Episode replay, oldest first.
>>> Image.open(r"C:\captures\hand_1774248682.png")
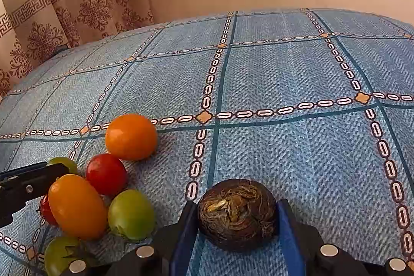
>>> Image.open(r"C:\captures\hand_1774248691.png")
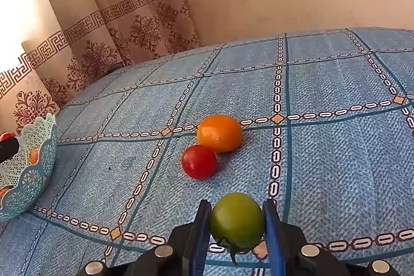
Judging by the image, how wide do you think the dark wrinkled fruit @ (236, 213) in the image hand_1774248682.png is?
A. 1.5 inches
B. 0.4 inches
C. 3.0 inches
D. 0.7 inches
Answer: A.
